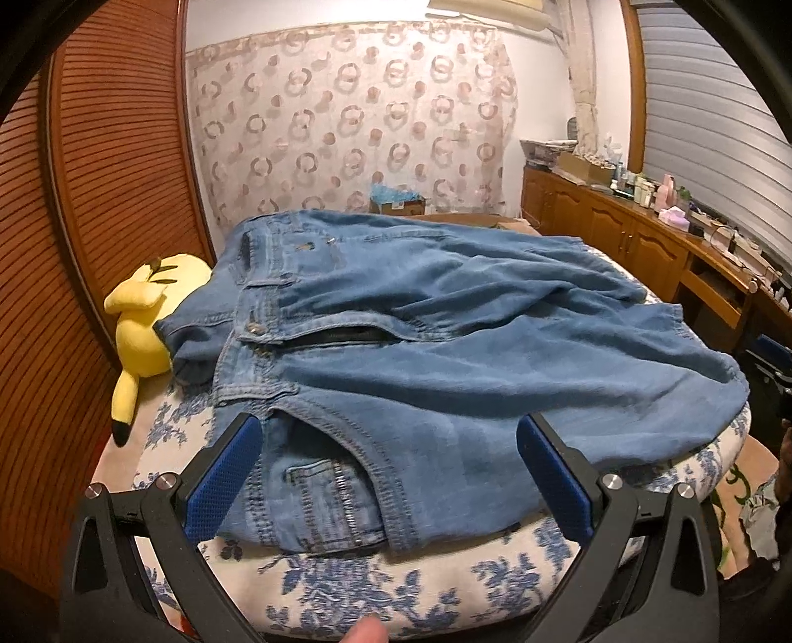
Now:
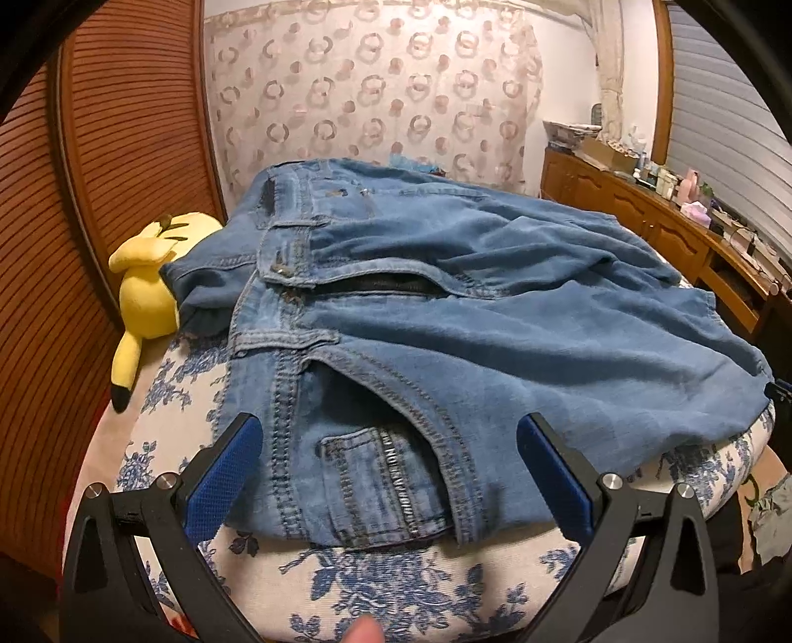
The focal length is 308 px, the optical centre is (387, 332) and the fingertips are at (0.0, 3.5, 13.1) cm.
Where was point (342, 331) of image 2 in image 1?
[302, 382]
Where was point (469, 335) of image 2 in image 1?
[407, 380]
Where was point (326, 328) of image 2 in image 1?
[289, 380]
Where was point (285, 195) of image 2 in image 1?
[259, 251]
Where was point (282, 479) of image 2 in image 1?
[257, 500]
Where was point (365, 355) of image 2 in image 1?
[318, 403]
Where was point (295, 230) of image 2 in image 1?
[266, 290]
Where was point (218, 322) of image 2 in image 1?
[205, 371]
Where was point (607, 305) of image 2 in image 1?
[556, 336]
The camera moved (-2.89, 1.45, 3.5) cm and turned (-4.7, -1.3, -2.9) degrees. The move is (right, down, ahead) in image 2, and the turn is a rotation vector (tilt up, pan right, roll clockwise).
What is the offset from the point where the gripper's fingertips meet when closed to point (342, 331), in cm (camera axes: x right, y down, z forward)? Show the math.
Match in image 1: (302, 382)
Lens distortion: too large to triangulate
Estimated depth: about 16.8 cm
Right of the camera = (x - centre x) * depth / focal length = (342 - 387) * 16.8 / 308 = -2.5 cm
Down from the camera = (y - centre y) * depth / focal length = (331 - 332) * 16.8 / 308 = -0.1 cm
From the fingertips = (right, down, depth) - fingertips = (-2.5, -0.1, 16.8) - (0.0, 3.5, 13.1) = (-2.5, -3.6, 3.7) cm
Would closing now pinch that exact spot? no
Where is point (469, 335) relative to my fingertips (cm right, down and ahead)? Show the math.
Match in image 1: (407, 380)
Lens distortion: small
Corrected for the turn = (407, 380) rotated by (4.7, 1.3, 2.9) degrees = (412, 356)
Shift in x = 412 - 469 = -57 px
Pixels from centre = 412 - 387 = 25 px
Depth = (focal length * move right - pixels from centre * move ahead) / shift = (308 * (-2.89) - 25 * 3.5) / (-57) = (-890.12 - 87.5) / (-57) = -977.62 / (-57) = 17.2 cm
Right of the camera = (x - centre x) * depth / focal length = (469 - 387) * 17.2 / 308 = 4.6 cm
Down from the camera = (y - centre y) * depth / focal length = (335 - 332) * 17.2 / 308 = 0.2 cm
From the fingertips = (right, down, depth) - fingertips = (4.6, 0.2, 17.2) - (0.0, 3.5, 13.1) = (4.6, -3.3, 4.1) cm
Would closing now pinch that exact spot? no
